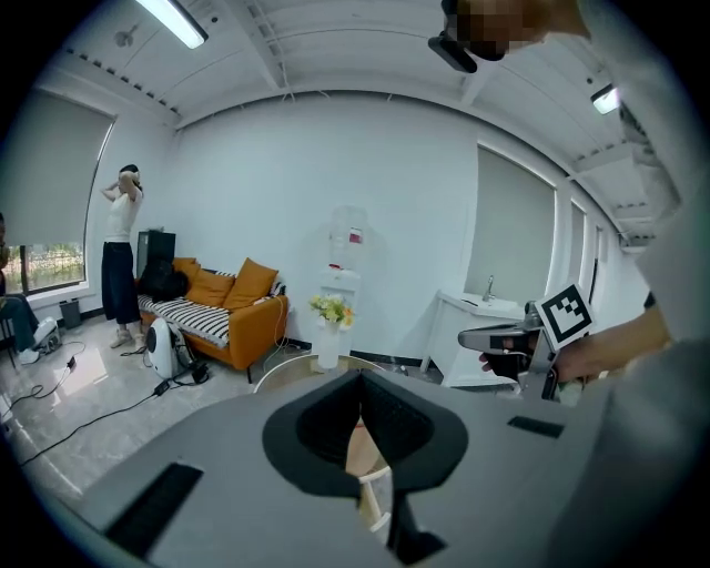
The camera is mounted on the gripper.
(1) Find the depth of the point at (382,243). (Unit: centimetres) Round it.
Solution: 137cm
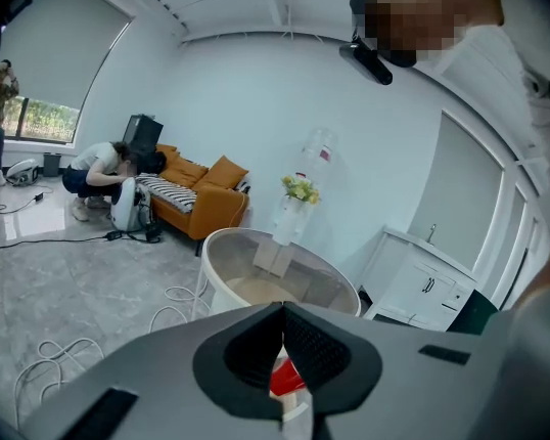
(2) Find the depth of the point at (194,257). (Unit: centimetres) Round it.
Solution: 108cm
